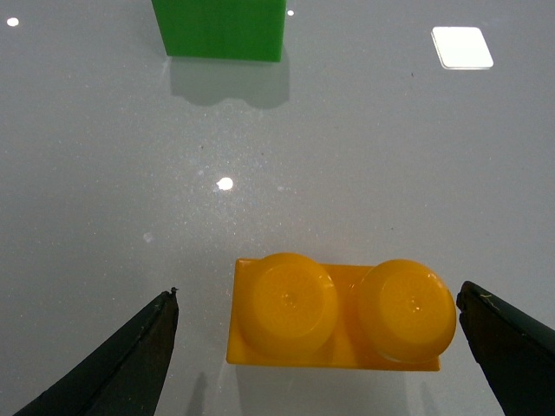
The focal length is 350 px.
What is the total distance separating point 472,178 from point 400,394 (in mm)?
113

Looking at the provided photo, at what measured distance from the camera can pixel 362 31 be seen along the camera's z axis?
21.5 cm

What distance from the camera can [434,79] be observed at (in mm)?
204

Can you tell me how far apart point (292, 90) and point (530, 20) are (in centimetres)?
17.8

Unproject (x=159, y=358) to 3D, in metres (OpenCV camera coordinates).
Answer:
(-0.030, 0.037, 0.087)

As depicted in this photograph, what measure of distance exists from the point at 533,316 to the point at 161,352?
6.25 inches

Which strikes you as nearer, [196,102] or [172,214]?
[172,214]

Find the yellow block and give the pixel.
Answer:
(337, 321)

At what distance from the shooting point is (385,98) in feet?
0.641

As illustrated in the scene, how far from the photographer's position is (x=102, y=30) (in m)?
0.199

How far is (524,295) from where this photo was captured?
157mm

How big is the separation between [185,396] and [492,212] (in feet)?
0.540

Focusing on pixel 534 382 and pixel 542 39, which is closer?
pixel 534 382

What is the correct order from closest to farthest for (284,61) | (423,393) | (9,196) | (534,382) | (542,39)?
(534,382), (423,393), (9,196), (284,61), (542,39)

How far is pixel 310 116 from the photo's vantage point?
186mm

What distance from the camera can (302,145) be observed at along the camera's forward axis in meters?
0.179

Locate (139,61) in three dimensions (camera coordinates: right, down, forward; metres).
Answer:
(-0.077, -0.085, 0.192)

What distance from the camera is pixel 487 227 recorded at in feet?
0.554
